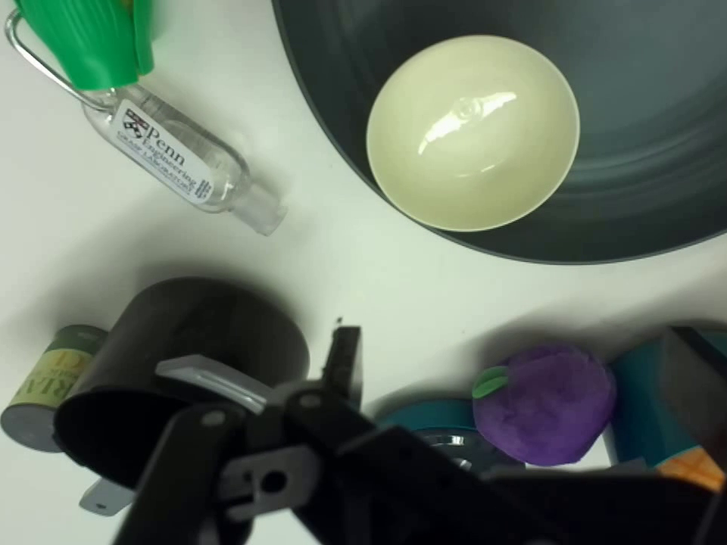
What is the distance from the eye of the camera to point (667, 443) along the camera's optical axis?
294mm

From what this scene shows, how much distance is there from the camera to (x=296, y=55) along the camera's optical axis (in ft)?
0.705

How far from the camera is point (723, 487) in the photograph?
0.261 feet

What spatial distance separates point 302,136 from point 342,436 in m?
0.194

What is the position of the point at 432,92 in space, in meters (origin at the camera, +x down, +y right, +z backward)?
(-0.073, 0.028, -0.223)

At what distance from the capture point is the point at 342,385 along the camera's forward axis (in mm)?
126

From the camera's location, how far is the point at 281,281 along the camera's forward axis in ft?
1.082

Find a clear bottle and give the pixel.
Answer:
(180,147)

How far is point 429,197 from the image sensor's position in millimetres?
237

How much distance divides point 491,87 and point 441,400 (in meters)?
0.234

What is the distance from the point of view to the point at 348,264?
12.51 inches

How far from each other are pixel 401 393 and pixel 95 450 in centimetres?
18.9

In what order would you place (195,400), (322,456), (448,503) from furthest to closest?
(195,400) → (322,456) → (448,503)

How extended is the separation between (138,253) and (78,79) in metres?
0.122

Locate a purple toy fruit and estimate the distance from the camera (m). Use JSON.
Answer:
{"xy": [547, 405], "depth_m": 0.321}

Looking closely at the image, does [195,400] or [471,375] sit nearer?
[195,400]

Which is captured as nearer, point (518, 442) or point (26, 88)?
point (26, 88)

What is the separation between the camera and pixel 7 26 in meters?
0.229

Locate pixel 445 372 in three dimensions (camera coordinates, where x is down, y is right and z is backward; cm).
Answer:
(6.8, 5.6, -37.3)
